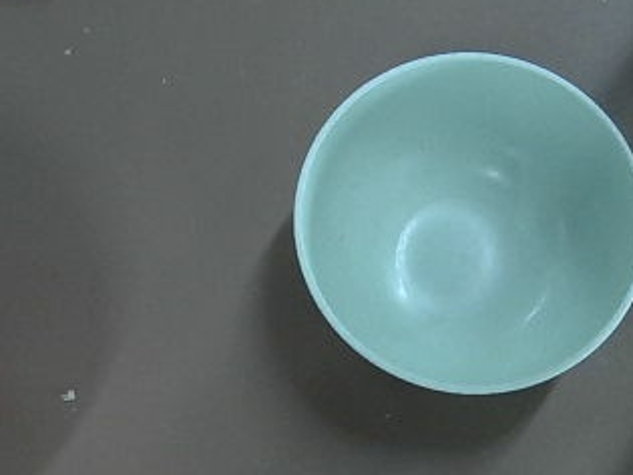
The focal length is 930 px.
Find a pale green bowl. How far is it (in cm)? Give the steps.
Location: (473, 216)
Edge pixels: (471, 53), (471, 393)
Size in pixels = 393 - 53 = 340 px
Actual size ≈ 13.4 cm
Depth = focal length · actual size / size in pixels = 930 · 13.4 / 340 = 36.7 cm
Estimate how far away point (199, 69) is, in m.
0.421
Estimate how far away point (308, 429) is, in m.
0.392
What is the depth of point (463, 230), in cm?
39.7
